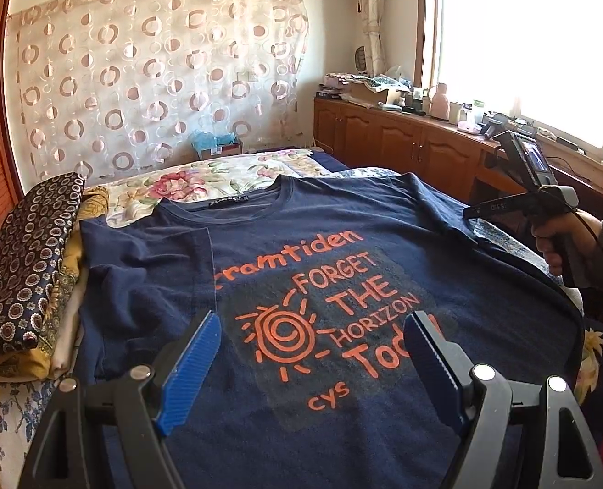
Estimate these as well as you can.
1. For this image, determine the depth of the navy T-shirt at pixel x=315, y=266. [metres] Answer in a sentence.
I'd say 0.286m.
2. From where this photo was taken, how far away is the surface at x=205, y=23 in metres? Answer in a sentence.
It's 1.380m away.
